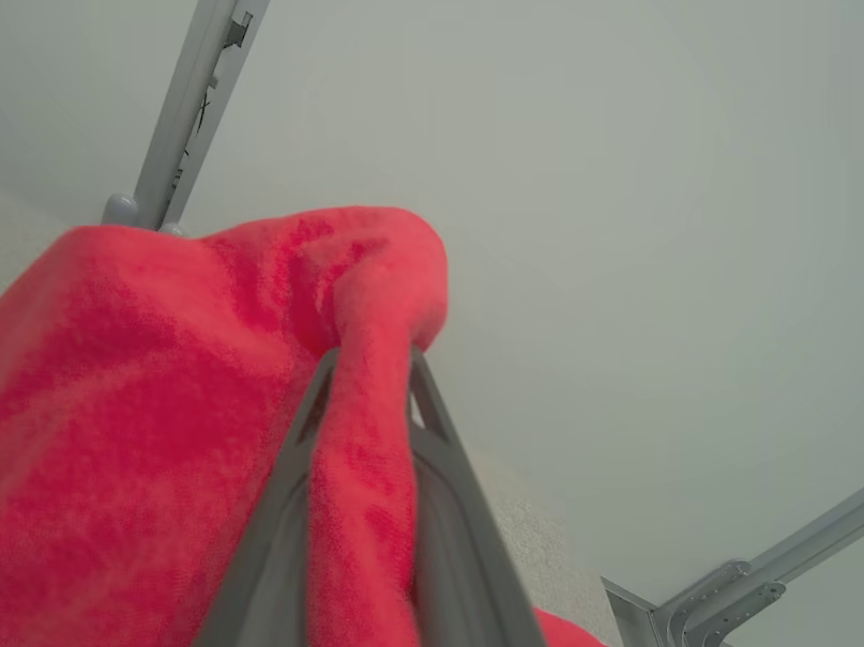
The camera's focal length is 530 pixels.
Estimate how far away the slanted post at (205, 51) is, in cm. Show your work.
Physical span ≈ 6.8 cm
Opposite edges: (183, 42), (242, 66)
Span in pixels = √((242 - 183)² + (66 - 42)²) = 64 px
Depth = focal length × physical span / span in pixels = 530 × 6.8 / 64 = 56.3 cm
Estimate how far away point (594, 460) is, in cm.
71.3
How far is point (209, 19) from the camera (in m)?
0.554
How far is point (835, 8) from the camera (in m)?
0.470
